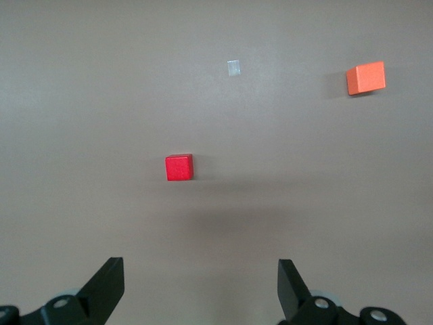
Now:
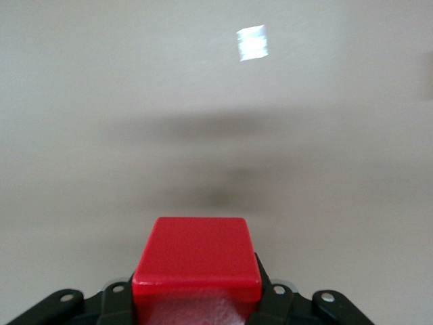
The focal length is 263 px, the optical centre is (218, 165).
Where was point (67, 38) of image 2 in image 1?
[142, 63]
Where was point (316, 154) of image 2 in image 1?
[268, 127]
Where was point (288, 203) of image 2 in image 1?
[253, 155]
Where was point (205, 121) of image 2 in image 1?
[208, 107]
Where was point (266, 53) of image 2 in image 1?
[240, 73]
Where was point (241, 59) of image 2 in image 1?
[229, 75]
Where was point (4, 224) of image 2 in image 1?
[91, 164]
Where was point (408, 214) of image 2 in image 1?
[324, 165]
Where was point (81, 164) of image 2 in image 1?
[139, 129]
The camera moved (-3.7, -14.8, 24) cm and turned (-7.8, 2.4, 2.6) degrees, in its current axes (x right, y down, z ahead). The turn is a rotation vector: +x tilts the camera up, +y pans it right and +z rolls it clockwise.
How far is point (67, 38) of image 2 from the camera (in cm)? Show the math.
Match in image 1: (142, 63)
Lens distortion: small
Without the rotation = (142, 63) rotated by (7.8, -2.4, -2.6) degrees = (119, 22)
Parallax in x = 119 - 67 = 52 px
Pixels from centre = 119 - 218 = -99 px
Depth = (focal length · move right - pixels from centre · move ahead) / parallax = (263 · (-3.7) - (-99) · 24) / 52 = (-973.1 - (-2376)) / 52 = 1402.9 / 52 = 27.0 cm
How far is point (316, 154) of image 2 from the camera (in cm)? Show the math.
Match in image 1: (268, 127)
Lens distortion: small
Without the rotation = (268, 127) rotated by (7.8, -2.4, -2.6) degrees = (255, 88)
Parallax in y = 88 - 154 = -66 px
Pixels from centre = 88 - 165 = -77 px
Depth = (focal length · move down - pixels from centre · move ahead) / parallax = (263 · (-14.8) - (-77) · 24) / (-66) = (-3892.4 - (-1848)) / (-66) = -2044.4 / (-66) = 31.0 cm
